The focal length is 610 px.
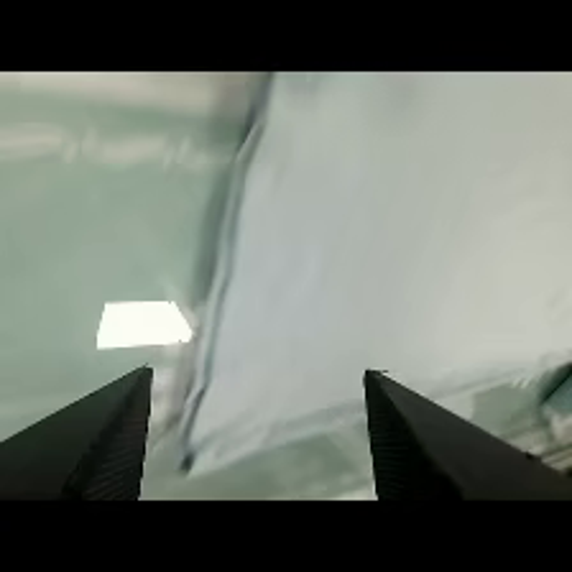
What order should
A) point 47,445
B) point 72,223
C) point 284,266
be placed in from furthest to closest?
point 284,266
point 72,223
point 47,445

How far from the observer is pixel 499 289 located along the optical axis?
40.7cm

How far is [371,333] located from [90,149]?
0.200 meters

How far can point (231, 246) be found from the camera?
0.253 m

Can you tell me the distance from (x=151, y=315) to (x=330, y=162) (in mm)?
99

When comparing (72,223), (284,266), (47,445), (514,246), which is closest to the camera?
(47,445)

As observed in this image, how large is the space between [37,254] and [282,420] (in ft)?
0.585

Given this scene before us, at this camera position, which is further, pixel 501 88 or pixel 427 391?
pixel 427 391

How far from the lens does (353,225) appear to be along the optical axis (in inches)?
11.49

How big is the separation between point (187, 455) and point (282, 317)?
0.088m

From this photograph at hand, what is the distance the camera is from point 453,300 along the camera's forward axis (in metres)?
0.380

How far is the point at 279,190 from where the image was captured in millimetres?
252

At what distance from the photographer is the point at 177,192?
226 mm

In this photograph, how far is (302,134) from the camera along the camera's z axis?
24.5cm

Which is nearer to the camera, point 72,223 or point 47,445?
point 47,445

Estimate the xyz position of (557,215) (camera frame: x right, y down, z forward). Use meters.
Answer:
(0.189, -0.052, 0.397)

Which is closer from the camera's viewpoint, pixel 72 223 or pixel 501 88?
pixel 72 223

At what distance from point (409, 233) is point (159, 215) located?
14.7 centimetres

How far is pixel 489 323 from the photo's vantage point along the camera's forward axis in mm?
423

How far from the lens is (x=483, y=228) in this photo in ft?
1.172

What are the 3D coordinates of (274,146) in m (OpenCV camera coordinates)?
(0.003, -0.058, 0.240)

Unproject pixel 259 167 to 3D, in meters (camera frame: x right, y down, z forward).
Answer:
(-0.003, -0.051, 0.241)

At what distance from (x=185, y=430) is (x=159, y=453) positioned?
0.055 feet
